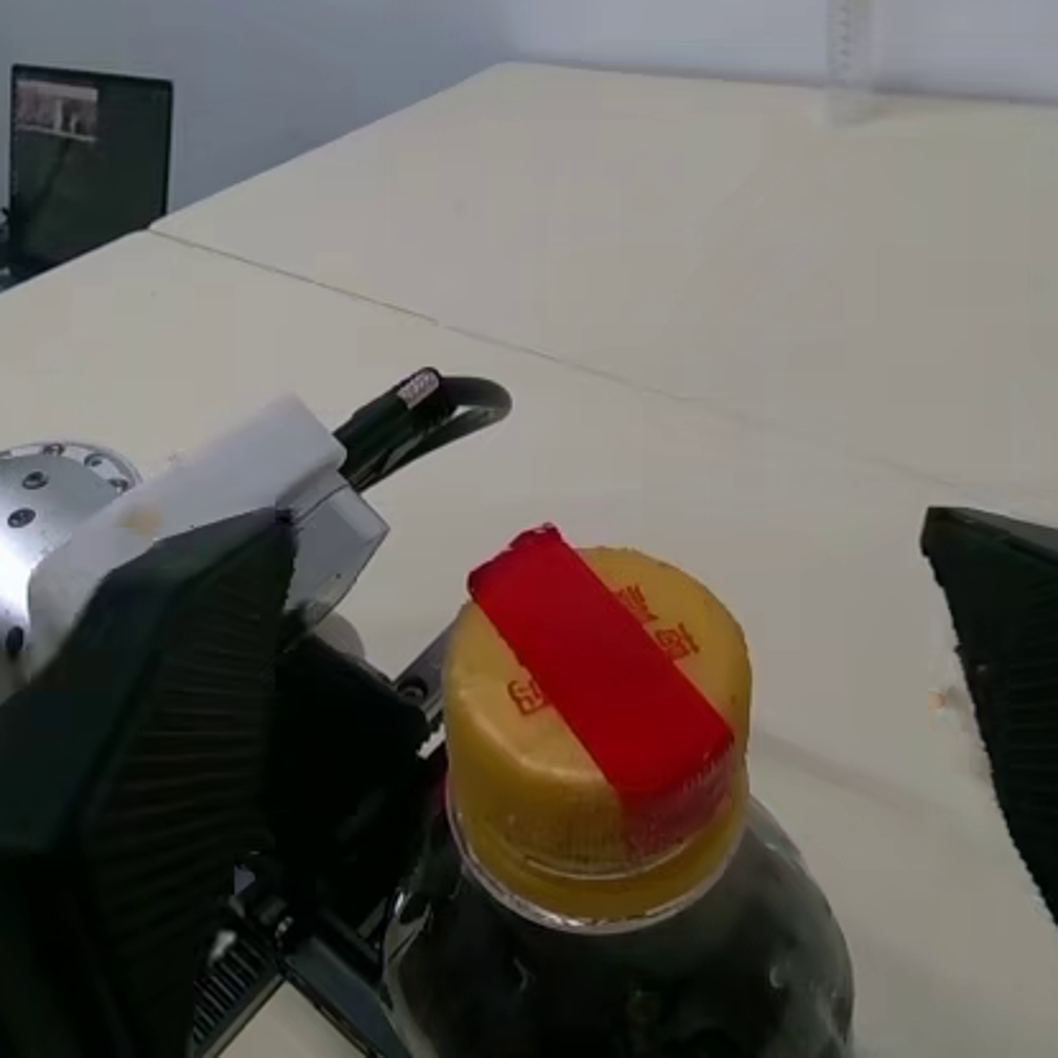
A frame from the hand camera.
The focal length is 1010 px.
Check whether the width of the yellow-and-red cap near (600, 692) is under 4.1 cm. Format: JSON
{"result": true}
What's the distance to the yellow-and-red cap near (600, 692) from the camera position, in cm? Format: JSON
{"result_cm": 9}
